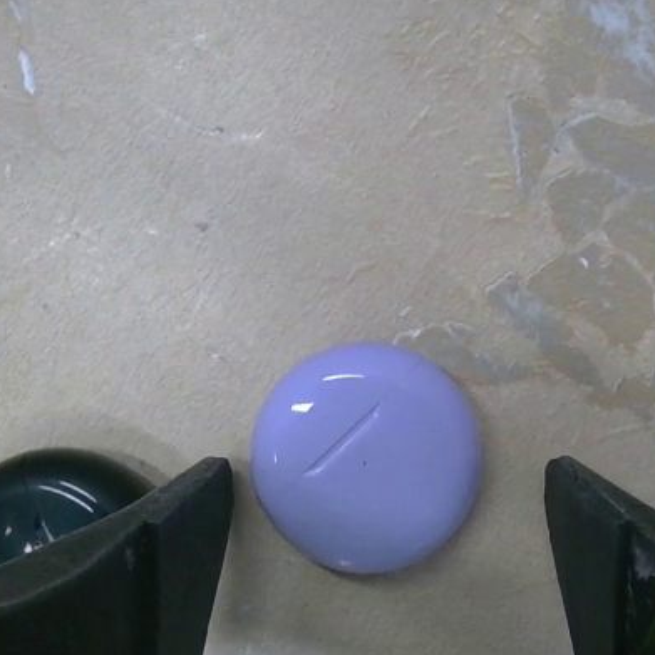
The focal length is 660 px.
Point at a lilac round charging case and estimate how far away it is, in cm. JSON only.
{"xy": [367, 456], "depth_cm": 13.7}
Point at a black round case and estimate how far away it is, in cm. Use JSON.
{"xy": [27, 513], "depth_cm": 13.4}
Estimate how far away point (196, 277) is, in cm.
15.2
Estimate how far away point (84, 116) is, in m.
0.151
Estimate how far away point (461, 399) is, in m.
0.143
